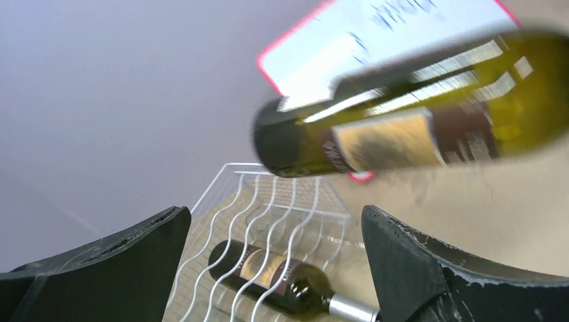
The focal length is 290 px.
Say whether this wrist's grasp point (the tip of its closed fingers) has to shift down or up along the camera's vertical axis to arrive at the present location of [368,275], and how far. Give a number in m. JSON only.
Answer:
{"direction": "down", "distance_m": 0.132}

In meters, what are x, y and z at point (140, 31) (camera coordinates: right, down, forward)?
(-0.269, -0.241, 0.519)

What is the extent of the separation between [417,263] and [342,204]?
0.43 metres

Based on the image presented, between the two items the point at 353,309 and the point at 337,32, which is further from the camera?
the point at 337,32

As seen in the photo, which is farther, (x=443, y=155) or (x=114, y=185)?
(x=114, y=185)

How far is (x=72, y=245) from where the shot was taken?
23.19 inches

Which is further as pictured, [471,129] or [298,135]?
[298,135]

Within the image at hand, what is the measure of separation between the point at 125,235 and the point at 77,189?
2.134 feet

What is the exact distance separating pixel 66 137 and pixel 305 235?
50.2 centimetres

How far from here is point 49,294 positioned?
0.06 m

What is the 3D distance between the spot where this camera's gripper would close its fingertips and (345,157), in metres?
0.07

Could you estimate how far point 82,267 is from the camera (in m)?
0.07

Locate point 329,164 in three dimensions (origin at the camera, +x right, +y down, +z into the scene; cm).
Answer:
(2.9, 0.1, 20.3)

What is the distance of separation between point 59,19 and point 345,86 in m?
0.54

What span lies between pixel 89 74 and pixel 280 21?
376mm

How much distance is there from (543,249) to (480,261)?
1.155ft

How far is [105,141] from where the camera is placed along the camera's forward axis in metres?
0.59

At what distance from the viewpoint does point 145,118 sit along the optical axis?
59.1 centimetres

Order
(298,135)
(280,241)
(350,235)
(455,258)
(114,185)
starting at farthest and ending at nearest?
(114,185)
(280,241)
(350,235)
(298,135)
(455,258)

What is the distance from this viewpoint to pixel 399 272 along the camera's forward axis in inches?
3.90

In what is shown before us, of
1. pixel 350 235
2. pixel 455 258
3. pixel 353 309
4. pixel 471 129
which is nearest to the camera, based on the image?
pixel 455 258

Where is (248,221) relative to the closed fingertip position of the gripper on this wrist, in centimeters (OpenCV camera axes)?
(-7.7, 9.5, 45.8)

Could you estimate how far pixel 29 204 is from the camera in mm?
558

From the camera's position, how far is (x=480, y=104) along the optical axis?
143 millimetres

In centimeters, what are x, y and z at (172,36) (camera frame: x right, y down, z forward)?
(-21.9, -23.9, 53.8)

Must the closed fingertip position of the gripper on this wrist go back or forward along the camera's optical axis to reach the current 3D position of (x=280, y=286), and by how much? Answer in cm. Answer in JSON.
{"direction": "forward", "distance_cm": 22.0}

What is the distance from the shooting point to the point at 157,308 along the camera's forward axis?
113mm
